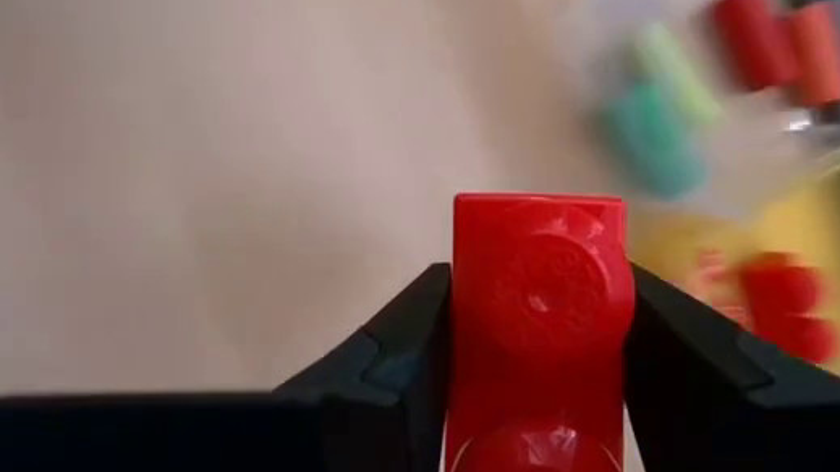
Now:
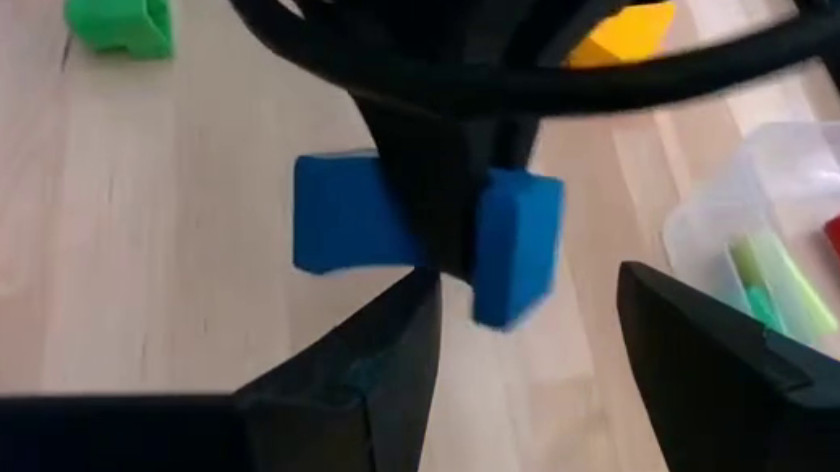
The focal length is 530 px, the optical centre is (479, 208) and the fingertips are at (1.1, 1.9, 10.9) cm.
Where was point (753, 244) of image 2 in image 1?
[641, 43]
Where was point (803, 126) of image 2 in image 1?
out of view
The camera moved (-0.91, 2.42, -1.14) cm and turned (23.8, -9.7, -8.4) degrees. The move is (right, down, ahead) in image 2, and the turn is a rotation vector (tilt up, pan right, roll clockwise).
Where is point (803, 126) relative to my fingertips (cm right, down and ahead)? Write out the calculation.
Same point in image 1: out of view, so can't triangulate
Depth ≈ 28.6 cm
Right of the camera ≈ 17.7 cm
Down from the camera ≈ -4.5 cm
From the fingertips = (right, down, depth) − fingertips = (17.7, -4.5, 28.6) − (1.1, 1.9, 10.9) = (16.6, -6.4, 17.7) cm
Between the fingers? no
